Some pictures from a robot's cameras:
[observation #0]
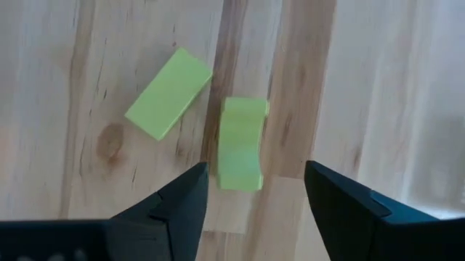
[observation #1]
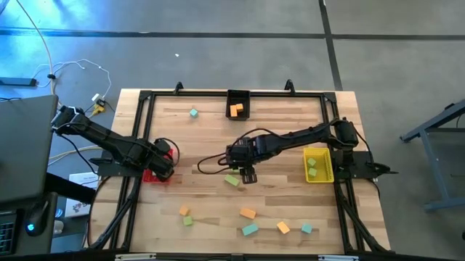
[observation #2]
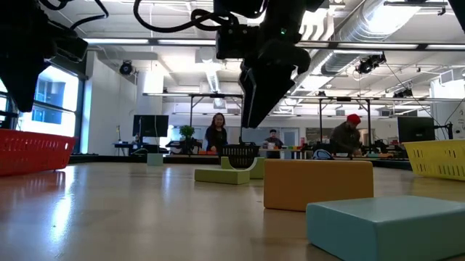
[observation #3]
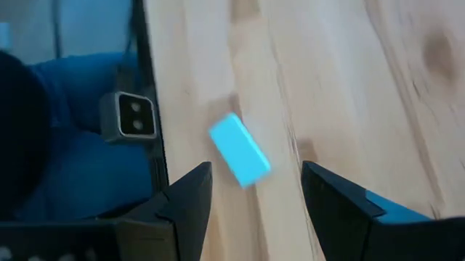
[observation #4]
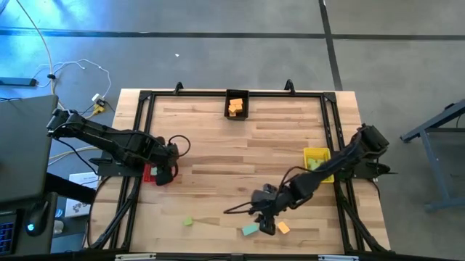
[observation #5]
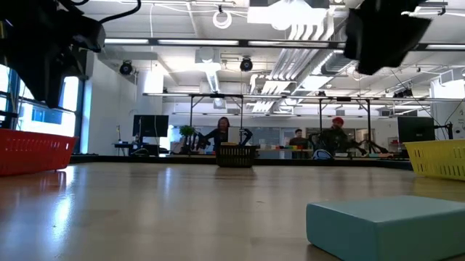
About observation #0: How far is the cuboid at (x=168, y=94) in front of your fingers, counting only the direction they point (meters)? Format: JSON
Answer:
{"answer_m": 0.063}
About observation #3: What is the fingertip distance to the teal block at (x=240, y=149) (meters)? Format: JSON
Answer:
{"answer_m": 0.095}
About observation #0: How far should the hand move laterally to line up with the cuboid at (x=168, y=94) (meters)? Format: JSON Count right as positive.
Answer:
{"right_m": -0.057}
